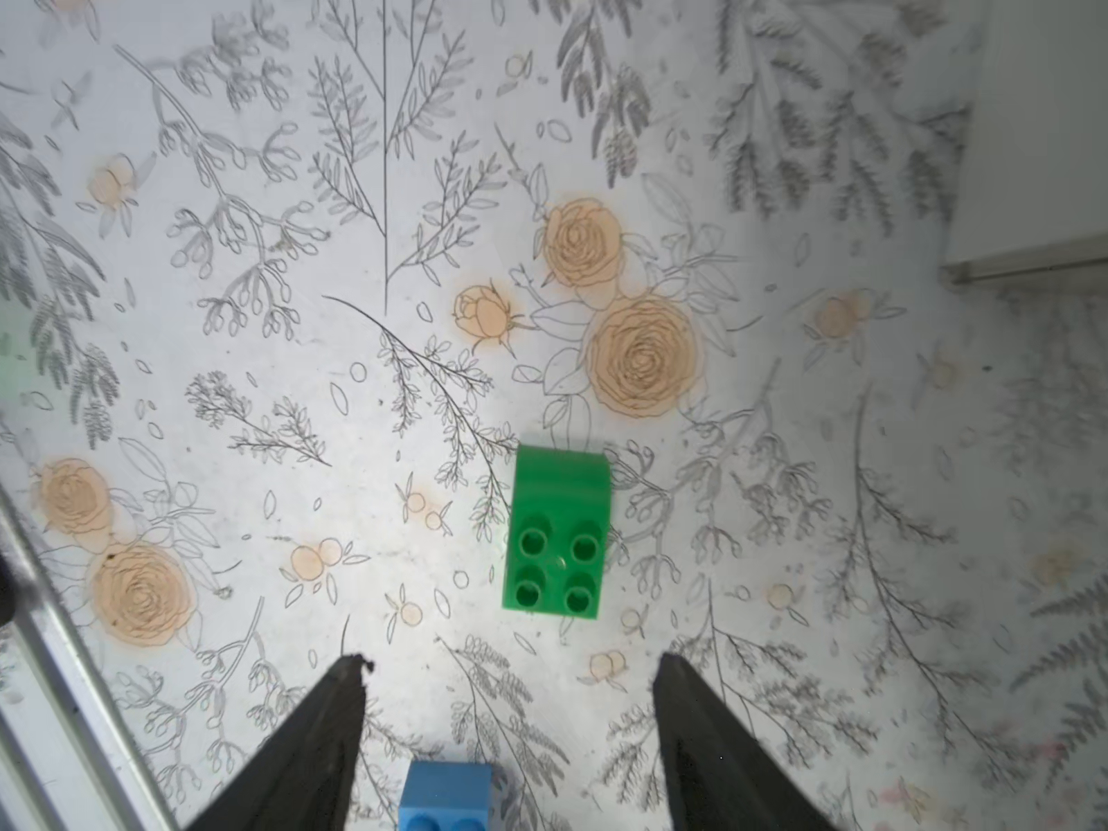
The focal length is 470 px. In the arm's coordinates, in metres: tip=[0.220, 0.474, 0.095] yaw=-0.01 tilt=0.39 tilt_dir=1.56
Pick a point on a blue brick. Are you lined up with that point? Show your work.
Blue brick: pixel (446, 796)
Where the gripper would land: (512, 574)
Offset right in the image: about -0.024 m
Offset up in the image: about -0.082 m
Image right, in the arm's axes = (cos(yaw), sin(yaw)) = (cos(-0.01), sin(-0.01)) = (1.000, -0.010)
Image up, in the arm's axes = (-sin(yaw), cos(yaw)) = (0.010, 1.000)
Move = offset right * image right + offset up * image up = -0.024 * (1.000, -0.010) + (-0.082) * (0.010, 1.000) = (-0.025, -0.082) m
New position = tip + move = (0.220, 0.474) + (-0.025, -0.082) = (0.195, 0.392) m
Length of the move = sqrt((-0.025)^2 + (-0.082)^2) = 0.086 m
Lined up (within 0.02 m)? 0.086 >= 0.02, so no
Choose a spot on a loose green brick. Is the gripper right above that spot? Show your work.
Loose green brick: pixel (559, 534)
Where the gripper would land: (512, 574)
Offset right in the image: about 0.014 m
Offset up in the image: about 0.013 m
Image right, in the arm's axes = (cos(yaw), sin(yaw)) = (cos(-0.01), sin(-0.01)) = (1.000, -0.010)
Image up, in the arm's axes = (-sin(yaw), cos(yaw)) = (0.010, 1.000)
Move = offset right * image right + offset up * image up = 0.014 * (1.000, -0.010) + 0.013 * (0.010, 1.000) = (0.014, 0.013) m
New position = tip + move = (0.220, 0.474) + (0.014, 0.013) = (0.234, 0.487) m
Length of the move = sqrt(0.014^2 + 0.013^2) = 0.019 m
Lined up (within 0.02 m)? 0.019 < 0.02, so yes
